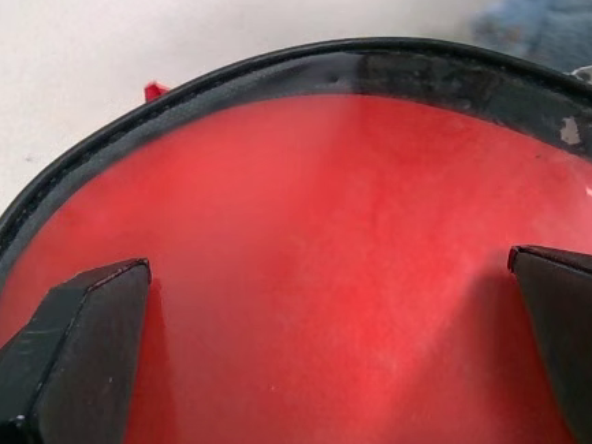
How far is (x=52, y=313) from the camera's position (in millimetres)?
71

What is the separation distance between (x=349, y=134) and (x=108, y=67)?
0.083 metres

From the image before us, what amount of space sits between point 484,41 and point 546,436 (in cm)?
11.8

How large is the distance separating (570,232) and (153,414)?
0.298 feet

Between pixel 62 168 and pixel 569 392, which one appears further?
pixel 62 168

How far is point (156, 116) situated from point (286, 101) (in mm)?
32

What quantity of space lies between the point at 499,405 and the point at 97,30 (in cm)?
16.0

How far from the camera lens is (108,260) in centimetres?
10.6

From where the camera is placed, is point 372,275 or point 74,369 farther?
point 372,275

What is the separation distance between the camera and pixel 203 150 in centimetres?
12.5

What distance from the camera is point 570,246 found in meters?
0.113

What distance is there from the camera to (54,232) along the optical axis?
108 millimetres

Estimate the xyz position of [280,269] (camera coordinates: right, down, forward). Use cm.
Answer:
(-0.3, 1.0, 10.9)

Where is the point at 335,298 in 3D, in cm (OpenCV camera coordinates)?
(0.8, 1.5, 10.5)

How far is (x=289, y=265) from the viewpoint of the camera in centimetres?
10.9

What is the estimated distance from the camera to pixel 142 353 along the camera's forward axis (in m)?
0.097

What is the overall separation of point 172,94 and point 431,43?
0.067 metres

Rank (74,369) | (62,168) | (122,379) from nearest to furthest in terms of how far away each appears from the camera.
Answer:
(74,369), (122,379), (62,168)

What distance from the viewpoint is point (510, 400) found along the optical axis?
0.094 m

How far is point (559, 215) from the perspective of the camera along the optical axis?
117 mm

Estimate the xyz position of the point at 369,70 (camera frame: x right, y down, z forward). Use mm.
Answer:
(19, -40, 141)

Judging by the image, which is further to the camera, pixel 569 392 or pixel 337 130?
pixel 337 130

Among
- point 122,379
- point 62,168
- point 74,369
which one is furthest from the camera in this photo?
point 62,168
